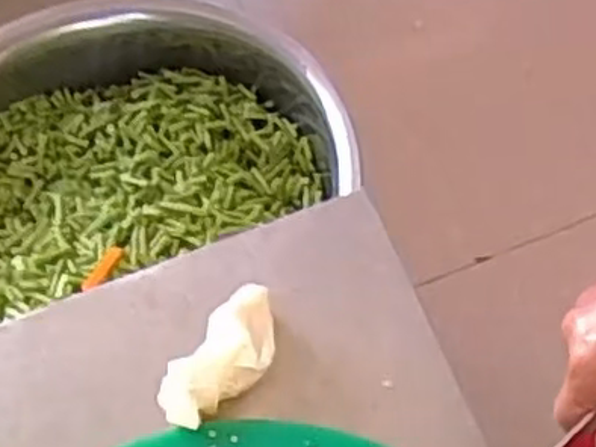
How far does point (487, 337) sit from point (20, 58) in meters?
0.80

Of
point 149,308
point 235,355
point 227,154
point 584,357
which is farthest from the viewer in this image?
point 227,154

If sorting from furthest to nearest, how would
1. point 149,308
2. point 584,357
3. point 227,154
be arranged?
point 227,154
point 149,308
point 584,357

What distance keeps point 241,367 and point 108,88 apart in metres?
0.76

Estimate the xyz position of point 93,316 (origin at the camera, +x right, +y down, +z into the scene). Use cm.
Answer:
(-14.6, 6.7, 69.8)

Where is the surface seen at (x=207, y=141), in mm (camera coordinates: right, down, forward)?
(-110, -102, 1191)

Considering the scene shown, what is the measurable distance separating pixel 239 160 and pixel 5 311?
32.7 centimetres

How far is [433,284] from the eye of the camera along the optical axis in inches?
61.06

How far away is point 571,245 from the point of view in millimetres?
1590

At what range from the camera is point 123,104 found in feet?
3.98

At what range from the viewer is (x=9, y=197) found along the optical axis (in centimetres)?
117.1

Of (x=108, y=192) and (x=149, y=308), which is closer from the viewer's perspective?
(x=149, y=308)

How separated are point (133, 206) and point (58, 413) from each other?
18.04 inches

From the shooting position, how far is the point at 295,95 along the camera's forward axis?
4.043ft

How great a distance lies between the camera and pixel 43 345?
691mm

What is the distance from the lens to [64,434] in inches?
25.98

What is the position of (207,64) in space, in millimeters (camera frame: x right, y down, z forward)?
(-122, -219, 1321)

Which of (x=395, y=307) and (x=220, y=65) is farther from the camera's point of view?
(x=220, y=65)

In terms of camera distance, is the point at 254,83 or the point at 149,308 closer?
the point at 149,308

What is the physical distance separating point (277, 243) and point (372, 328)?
9.8cm

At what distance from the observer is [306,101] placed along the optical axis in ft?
4.01

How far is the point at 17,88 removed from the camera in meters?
1.31

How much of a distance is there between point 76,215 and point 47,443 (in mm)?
480
